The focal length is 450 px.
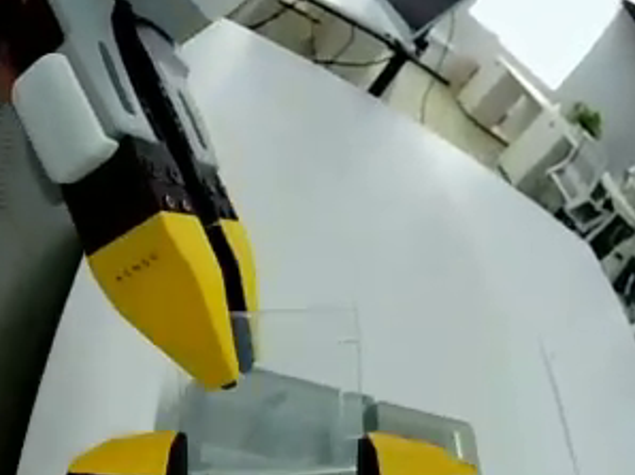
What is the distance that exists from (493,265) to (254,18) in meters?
2.067

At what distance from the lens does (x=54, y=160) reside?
0.092 m

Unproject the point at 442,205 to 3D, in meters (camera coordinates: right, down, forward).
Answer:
(0.186, -0.047, 0.655)

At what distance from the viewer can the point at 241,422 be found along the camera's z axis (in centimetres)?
11.2

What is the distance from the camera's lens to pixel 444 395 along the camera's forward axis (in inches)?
15.30

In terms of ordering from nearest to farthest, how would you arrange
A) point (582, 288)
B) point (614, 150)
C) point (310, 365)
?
point (310, 365) < point (582, 288) < point (614, 150)

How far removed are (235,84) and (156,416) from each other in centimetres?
43.1

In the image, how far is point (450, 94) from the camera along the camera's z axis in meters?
4.764

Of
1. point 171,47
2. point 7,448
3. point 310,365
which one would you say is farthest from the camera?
point 7,448

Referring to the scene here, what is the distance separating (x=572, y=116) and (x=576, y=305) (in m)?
3.799

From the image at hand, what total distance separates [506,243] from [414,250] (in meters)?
0.285

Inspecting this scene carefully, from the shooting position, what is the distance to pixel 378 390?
348mm

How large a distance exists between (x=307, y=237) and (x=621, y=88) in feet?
20.104

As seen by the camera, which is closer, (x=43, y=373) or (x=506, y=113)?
(x=43, y=373)

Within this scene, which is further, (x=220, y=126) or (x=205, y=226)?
(x=220, y=126)

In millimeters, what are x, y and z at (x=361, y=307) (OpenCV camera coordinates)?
(40, 63, 401)

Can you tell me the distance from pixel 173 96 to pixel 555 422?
0.549 m

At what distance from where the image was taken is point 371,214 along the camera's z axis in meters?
0.519

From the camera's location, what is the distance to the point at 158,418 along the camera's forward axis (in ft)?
0.769

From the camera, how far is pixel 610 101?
4.773 m

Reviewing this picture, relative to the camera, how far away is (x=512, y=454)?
1.273 ft

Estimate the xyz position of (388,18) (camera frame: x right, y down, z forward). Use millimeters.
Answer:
(161, -468, 880)

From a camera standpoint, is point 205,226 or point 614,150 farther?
point 614,150
